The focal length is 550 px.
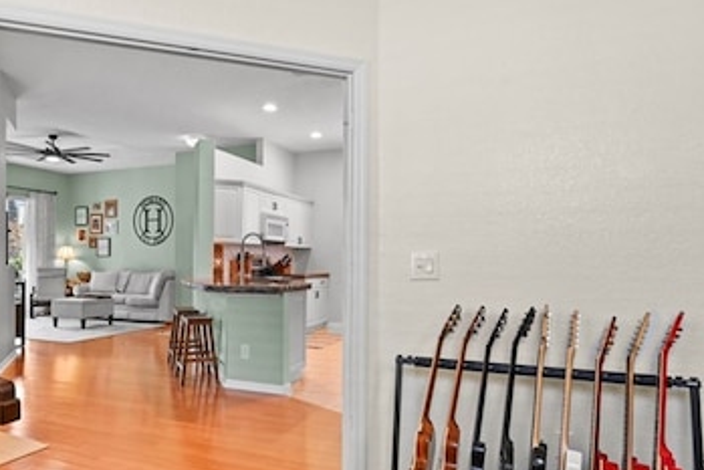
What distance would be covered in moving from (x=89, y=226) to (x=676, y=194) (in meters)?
9.69

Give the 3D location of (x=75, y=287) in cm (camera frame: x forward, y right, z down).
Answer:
(916, -488, 93)

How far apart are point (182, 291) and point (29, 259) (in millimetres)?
3137

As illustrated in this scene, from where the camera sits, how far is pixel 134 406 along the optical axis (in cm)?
388

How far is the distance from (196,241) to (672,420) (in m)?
5.29

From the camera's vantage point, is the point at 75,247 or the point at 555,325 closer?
the point at 555,325

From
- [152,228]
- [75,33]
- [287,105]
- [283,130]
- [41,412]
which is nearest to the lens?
[75,33]

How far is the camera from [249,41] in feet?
7.89

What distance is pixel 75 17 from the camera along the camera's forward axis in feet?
6.83

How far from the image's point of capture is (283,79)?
5.08 m

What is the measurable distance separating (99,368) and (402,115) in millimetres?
4194

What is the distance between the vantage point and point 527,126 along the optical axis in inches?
96.1

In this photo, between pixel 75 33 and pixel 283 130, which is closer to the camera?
pixel 75 33

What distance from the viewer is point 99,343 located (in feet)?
21.6

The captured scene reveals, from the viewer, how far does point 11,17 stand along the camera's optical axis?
6.43 feet

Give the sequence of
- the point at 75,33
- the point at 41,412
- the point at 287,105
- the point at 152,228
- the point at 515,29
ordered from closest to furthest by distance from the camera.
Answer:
the point at 75,33 → the point at 515,29 → the point at 41,412 → the point at 287,105 → the point at 152,228

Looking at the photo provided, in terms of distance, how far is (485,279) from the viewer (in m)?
2.45

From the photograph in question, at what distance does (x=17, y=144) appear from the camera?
752cm

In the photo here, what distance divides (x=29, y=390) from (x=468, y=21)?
416 cm

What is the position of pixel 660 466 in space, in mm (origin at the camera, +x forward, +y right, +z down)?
(1833, 953, 734)

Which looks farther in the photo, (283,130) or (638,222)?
(283,130)

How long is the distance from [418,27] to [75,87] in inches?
156

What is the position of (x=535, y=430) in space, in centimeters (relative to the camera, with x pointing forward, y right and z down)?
(196, 62, 68)
